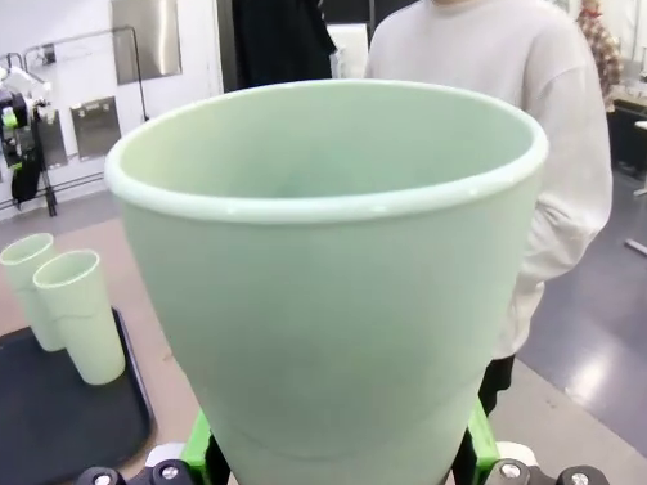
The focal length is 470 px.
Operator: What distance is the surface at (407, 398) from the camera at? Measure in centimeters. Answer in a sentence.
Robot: Seen from the camera, the surface at (407, 398) lies at a depth of 7.4 cm.
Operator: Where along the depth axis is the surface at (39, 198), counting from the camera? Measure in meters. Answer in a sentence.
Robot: From the viewpoint of this photo, the surface at (39, 198) is 3.620 m away.
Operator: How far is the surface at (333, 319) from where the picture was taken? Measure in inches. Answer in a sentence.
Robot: From the viewpoint of this photo, the surface at (333, 319) is 2.5 in away.
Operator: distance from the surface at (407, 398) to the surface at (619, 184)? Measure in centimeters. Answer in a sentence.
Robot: The actual distance between the surface at (407, 398) and the surface at (619, 184) is close to 483.8 cm.
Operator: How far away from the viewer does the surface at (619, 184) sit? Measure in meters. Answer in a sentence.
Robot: In this image, the depth of the surface at (619, 184) is roughly 3.918 m.
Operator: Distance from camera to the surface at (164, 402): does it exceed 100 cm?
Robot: No
